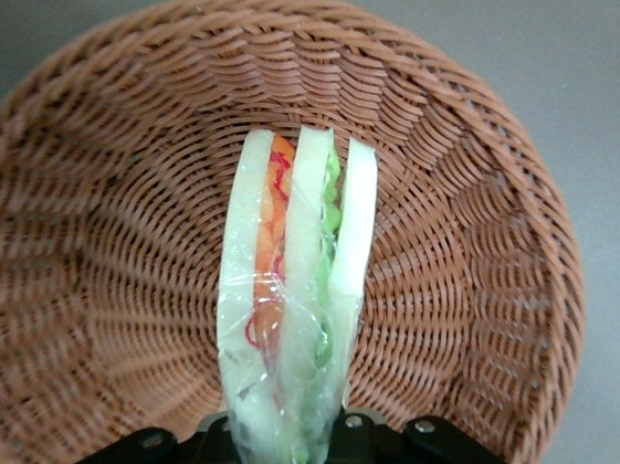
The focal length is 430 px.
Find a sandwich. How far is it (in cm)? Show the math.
Pixel: (295, 274)
Edges: (216, 308), (357, 325)
Apparent size = √((357 − 216)² + (325 − 308)²) = 142 px
Real size ≈ 4.3 cm
Distance from the camera = focal length × real size ÷ apparent size = 430 × 4.3 ÷ 142 = 13.0 cm
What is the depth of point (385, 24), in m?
0.168
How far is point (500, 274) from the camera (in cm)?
21.4
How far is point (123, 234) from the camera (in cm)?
22.5
